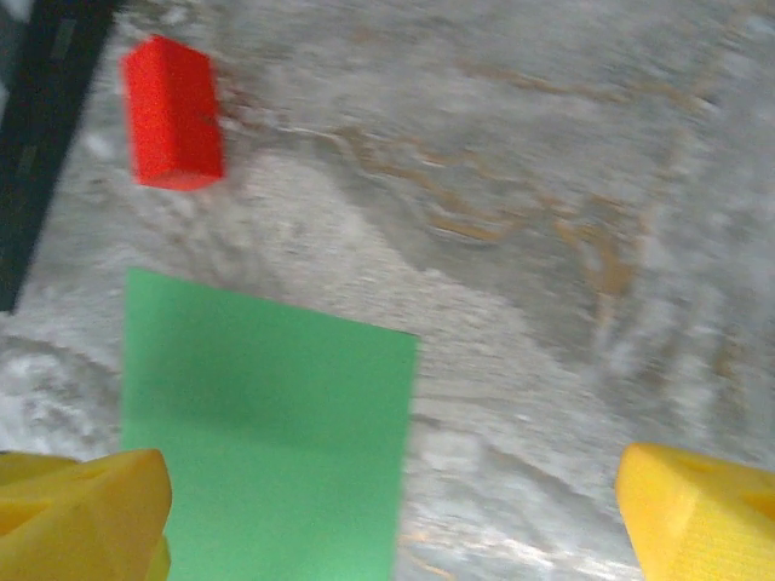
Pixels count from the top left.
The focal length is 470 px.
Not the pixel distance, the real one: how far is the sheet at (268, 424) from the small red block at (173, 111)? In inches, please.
approximately 5.7 in
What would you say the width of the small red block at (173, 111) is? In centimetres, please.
approximately 4.0 cm
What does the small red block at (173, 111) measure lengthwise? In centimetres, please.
approximately 6.6 cm
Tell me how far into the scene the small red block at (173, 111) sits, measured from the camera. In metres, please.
approximately 0.204 m
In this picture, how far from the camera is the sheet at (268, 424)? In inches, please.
approximately 8.6 in
